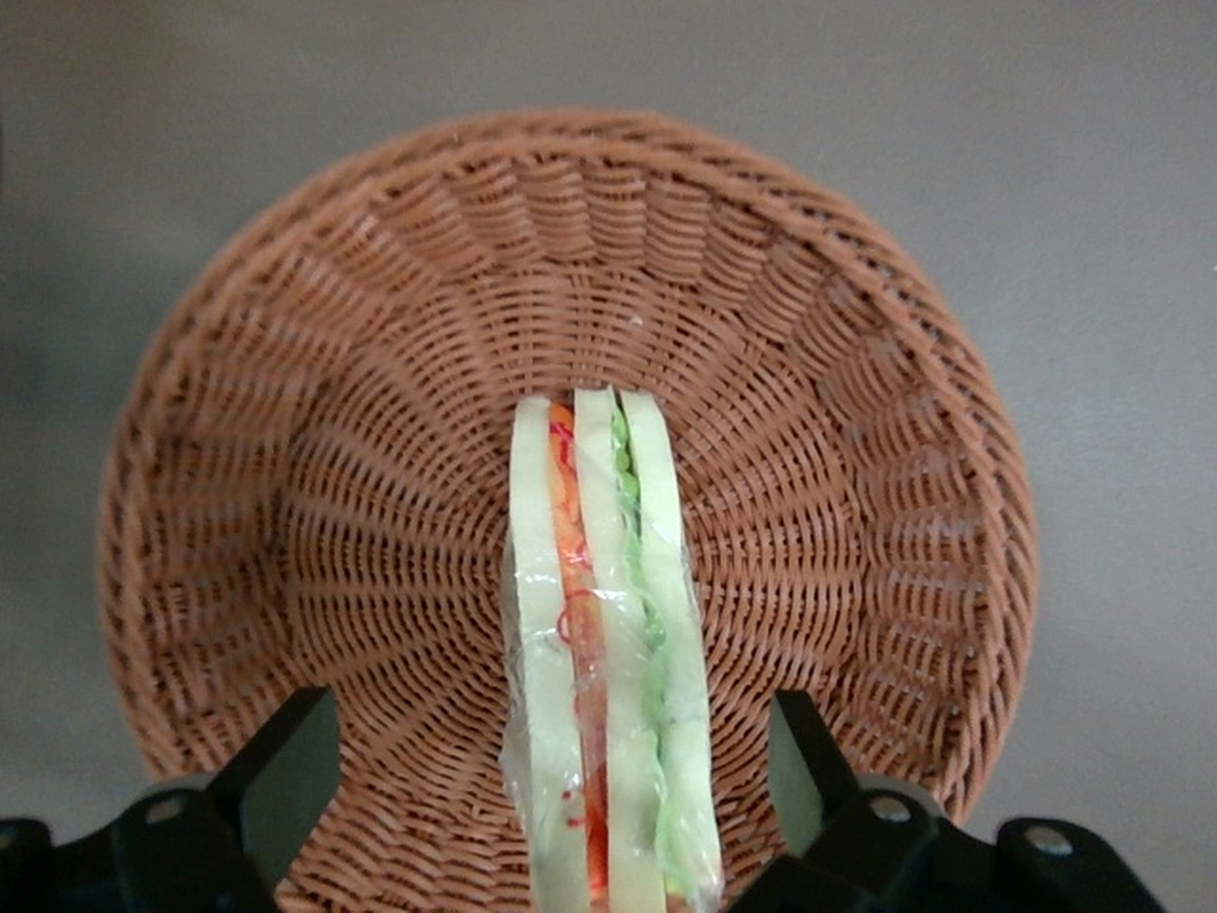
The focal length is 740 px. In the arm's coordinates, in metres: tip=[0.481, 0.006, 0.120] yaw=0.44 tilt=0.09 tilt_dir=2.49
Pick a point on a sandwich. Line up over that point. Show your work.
Sandwich: at (605, 666)
Where the gripper would land: (569, 662)
Error right in the picture ≈ 0.009 m
Error up in the picture ≈ -0.002 m
Picture right, in the arm's axes = (cos(yaw), sin(yaw)) = (cos(0.44), sin(0.44)) = (0.905, 0.426)
Picture up, in the arm's axes = (-sin(yaw), cos(yaw)) = (-0.426, 0.905)
Move = error right · picture right + error up · picture up = 0.009 · (0.905, 0.426) + (-0.002) · (-0.426, 0.905) = (0.009, 0.002) m
Goal = tip + move = (0.481, 0.006) + (0.009, 0.002) = (0.490, 0.008) m
Length of the move = √(0.009² + 0.002²) = 0.009 m
Lined up to begin with (within 0.02 m)? 0.009 < 0.02, so yes
